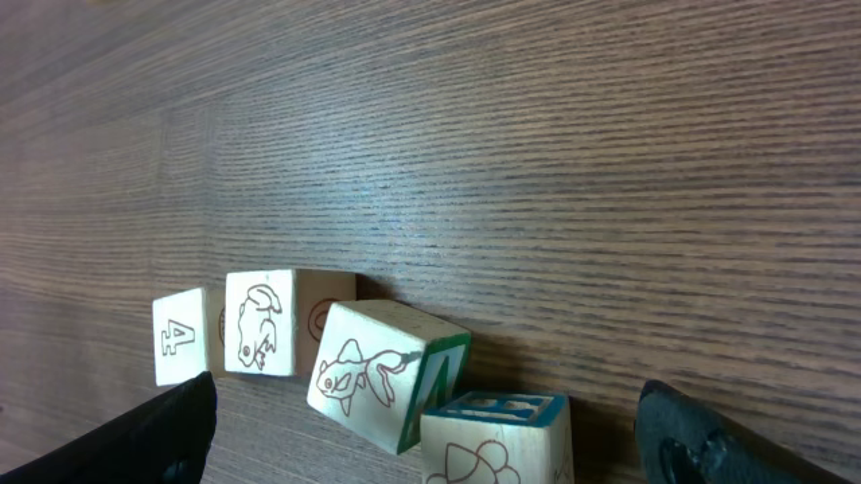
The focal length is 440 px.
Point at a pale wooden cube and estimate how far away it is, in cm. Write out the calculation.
Location: (279, 300)
Edges: (289, 269), (289, 375)
Span in the image = 375 - 269 = 106 px
True span ≈ 2.9 cm
Distance from the camera = focal length · true span / span in the image = 440 · 2.9 / 106 = 12.0 cm
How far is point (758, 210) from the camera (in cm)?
9.9
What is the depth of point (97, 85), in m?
0.249
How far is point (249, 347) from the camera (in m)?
0.128
